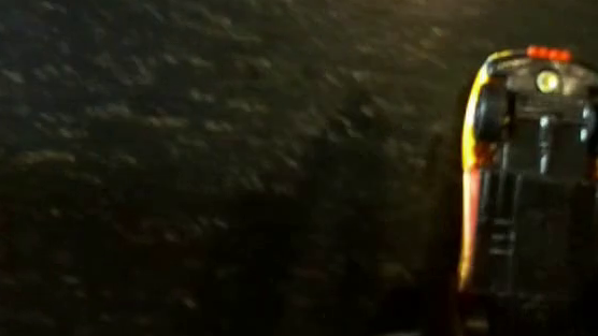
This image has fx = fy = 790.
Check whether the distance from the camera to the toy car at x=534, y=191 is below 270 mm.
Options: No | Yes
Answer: Yes
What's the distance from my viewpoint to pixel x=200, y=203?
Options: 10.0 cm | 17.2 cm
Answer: 17.2 cm
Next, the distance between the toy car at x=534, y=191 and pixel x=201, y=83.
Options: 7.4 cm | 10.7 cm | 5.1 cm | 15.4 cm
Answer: 7.4 cm
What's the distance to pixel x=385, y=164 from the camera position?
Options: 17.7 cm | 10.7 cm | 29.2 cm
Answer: 17.7 cm
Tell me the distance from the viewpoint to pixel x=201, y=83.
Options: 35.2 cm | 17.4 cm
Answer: 17.4 cm
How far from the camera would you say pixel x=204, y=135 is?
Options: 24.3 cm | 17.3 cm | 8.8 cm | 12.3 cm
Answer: 17.3 cm
